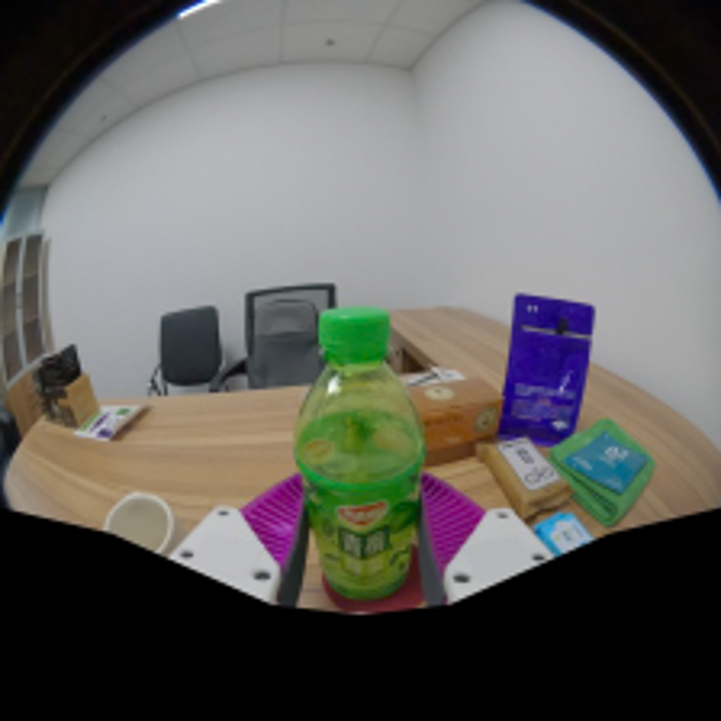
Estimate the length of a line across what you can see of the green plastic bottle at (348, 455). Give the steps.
Physical size ≈ 4.8 cm
Endpoints: (297, 455), (423, 455)
Size in pixels = 423 - 297 = 126 px
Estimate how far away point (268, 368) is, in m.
1.035
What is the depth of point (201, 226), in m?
1.281
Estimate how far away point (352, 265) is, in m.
1.519
